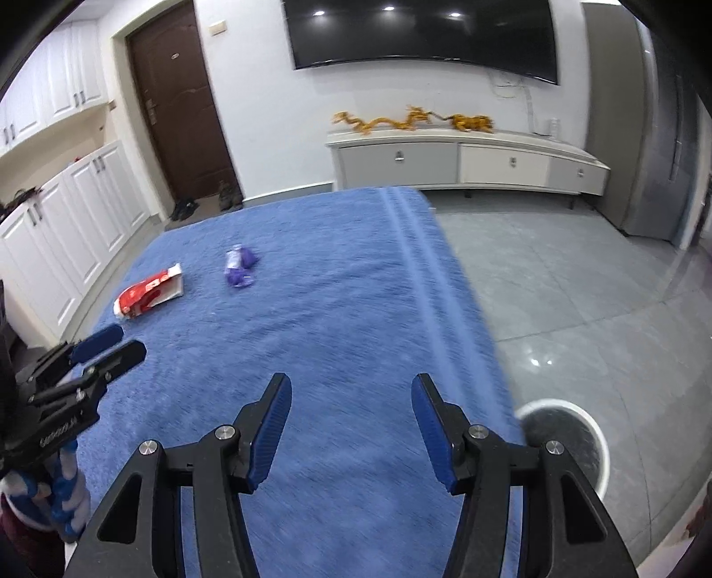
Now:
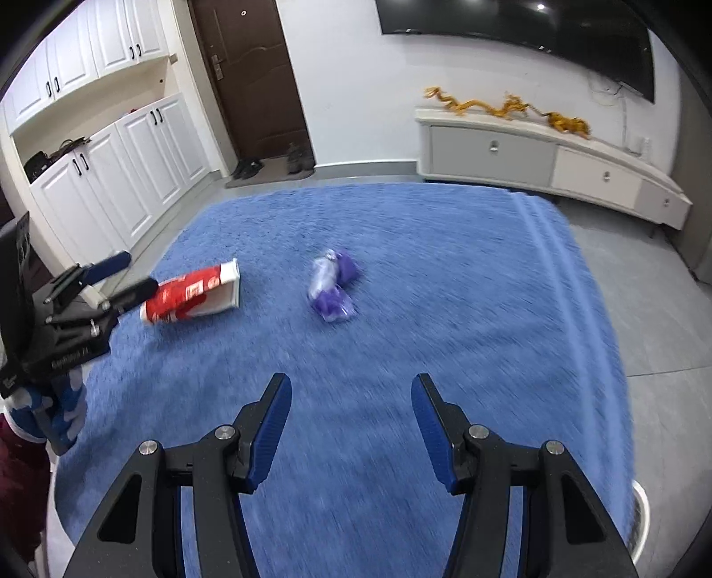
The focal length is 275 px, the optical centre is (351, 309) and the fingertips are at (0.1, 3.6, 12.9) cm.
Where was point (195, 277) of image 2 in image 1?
[151, 278]
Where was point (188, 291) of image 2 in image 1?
[148, 287]
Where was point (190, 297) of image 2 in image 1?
[149, 289]
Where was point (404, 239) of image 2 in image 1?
[290, 235]
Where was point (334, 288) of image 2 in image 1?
[239, 268]
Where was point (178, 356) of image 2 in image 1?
[143, 336]
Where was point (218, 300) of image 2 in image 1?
[168, 292]
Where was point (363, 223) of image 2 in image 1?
[264, 230]
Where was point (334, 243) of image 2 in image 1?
[244, 246]
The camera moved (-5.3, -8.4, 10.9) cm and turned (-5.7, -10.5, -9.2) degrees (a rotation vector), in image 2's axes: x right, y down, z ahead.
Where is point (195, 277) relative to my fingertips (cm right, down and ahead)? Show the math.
Match in image 1: (151, 278)
Lens distortion: too large to triangulate
Estimated depth ≈ 23.4 cm
Right of the camera ≈ -15.2 cm
Down from the camera ≈ -3.2 cm
From the fingertips = (right, down, depth) - fingertips = (-15.2, -3.2, 23.4) - (0.1, 3.6, 12.9) = (-15.3, -6.8, 10.5) cm
Between the fingers? no
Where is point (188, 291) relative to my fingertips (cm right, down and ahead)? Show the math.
Match in image 1: (148, 287)
Lens distortion: too large to triangulate
Estimated depth ≈ 22.4 cm
Right of the camera ≈ -15.2 cm
Down from the camera ≈ -1.7 cm
From the fingertips = (right, down, depth) - fingertips = (-15.2, -1.7, 22.4) - (0.1, 3.6, 12.9) = (-15.3, -5.3, 9.5) cm
Between the fingers? no
